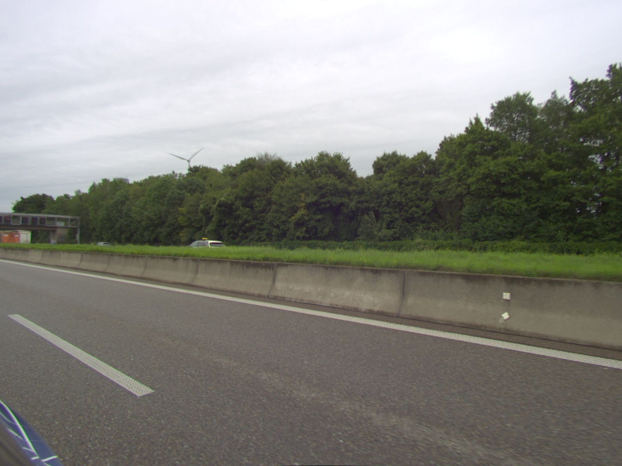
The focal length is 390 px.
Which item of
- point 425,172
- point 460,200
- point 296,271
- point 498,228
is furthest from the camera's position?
point 425,172

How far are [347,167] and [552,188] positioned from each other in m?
30.2

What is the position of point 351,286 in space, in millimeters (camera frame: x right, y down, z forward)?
(803, 1011, 7603)

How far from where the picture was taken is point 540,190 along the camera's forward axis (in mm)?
33162

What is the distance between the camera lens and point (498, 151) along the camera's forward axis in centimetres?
3523

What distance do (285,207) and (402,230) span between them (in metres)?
19.3

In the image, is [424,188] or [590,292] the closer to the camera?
[590,292]

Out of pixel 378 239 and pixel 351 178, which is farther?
pixel 351 178

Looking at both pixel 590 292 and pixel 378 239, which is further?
pixel 378 239

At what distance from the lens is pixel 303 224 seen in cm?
5223

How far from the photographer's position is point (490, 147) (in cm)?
3579

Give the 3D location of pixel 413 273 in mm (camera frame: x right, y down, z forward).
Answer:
(1797, 693, 6760)

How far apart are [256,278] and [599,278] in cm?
700

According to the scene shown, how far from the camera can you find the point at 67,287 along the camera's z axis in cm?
1232

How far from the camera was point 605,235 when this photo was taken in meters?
28.7

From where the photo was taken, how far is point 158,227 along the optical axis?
8038 centimetres

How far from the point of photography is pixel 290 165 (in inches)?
2529

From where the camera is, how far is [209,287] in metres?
10.8

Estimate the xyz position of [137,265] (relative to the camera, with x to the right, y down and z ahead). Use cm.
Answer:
(-636, 114, 1453)

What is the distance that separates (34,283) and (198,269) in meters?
6.75

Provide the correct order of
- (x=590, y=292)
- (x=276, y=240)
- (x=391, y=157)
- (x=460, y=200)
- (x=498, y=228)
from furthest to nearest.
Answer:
(x=276, y=240)
(x=391, y=157)
(x=460, y=200)
(x=498, y=228)
(x=590, y=292)

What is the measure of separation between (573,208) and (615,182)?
535cm

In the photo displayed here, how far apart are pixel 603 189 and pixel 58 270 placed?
35.3m
